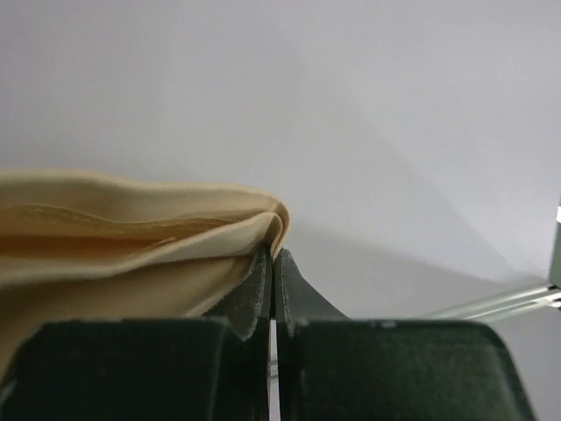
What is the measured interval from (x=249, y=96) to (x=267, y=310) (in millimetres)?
304

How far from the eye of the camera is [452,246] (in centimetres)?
49.8

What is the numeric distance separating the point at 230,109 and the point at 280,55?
0.240ft

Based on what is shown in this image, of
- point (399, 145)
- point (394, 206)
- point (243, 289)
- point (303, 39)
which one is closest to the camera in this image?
point (243, 289)

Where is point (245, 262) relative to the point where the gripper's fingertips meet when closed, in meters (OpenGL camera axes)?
(-0.014, -0.005, -0.020)

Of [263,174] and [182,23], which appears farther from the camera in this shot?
[263,174]

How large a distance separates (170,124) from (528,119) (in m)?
0.433

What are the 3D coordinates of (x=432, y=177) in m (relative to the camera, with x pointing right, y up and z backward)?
(0.199, 0.044, -0.442)

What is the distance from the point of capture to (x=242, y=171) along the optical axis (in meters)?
0.388

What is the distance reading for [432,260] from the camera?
0.503m

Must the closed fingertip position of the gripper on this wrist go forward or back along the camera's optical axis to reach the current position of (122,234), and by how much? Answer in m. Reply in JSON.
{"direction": "forward", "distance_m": 0.027}

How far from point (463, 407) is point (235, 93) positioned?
0.354 m

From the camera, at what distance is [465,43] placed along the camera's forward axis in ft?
1.234

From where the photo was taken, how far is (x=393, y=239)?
1.556 ft

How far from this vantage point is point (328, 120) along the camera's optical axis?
0.382 m

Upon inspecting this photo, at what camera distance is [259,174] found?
15.47 inches

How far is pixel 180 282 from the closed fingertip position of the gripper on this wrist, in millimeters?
57

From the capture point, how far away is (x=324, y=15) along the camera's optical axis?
33.6 cm

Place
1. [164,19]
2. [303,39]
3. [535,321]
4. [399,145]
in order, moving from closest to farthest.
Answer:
[164,19], [303,39], [399,145], [535,321]

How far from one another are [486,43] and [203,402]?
1.545ft

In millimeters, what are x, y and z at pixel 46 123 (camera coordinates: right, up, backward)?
(-233, 88, -340)

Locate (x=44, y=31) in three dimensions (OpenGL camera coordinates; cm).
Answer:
(-21.1, 16.2, -30.5)

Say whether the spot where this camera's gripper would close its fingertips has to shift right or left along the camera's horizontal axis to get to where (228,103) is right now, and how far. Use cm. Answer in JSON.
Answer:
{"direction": "left", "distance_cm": 5.0}

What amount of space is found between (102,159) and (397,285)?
1.404 ft

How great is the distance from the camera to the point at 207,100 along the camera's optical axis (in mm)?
348

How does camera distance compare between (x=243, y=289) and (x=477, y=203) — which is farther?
(x=477, y=203)

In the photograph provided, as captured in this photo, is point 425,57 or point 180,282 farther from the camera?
point 425,57
